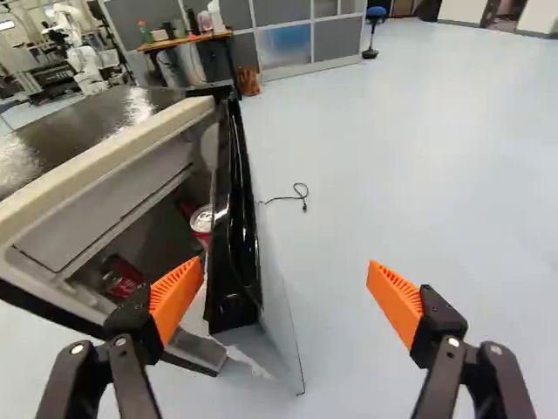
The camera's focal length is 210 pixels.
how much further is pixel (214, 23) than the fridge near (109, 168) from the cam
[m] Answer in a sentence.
Pixel (214, 23) is more remote from the camera than the fridge near (109, 168) by 2.04 m.
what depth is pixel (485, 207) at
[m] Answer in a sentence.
Pixel (485, 207) sits 1.20 m from the camera.
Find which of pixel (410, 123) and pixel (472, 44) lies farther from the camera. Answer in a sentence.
For pixel (410, 123) versus pixel (472, 44), the deeper object is pixel (472, 44).
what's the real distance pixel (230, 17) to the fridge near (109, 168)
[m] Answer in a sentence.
The distance from pixel (230, 17) to the fridge near (109, 168) is 3.58 m.
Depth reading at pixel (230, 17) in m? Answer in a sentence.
From the viewpoint of this photo, pixel (230, 17) is 2.70 m away.
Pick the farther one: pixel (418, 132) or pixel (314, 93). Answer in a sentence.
Checking pixel (418, 132) against pixel (314, 93), the farther from the camera turns out to be pixel (314, 93).
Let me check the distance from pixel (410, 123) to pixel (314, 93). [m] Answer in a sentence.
The real-world distance between pixel (410, 123) and pixel (314, 93) is approximately 1.39 m.
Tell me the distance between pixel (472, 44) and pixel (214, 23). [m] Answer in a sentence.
From pixel (472, 44) to pixel (214, 23) it is 4.90 m.
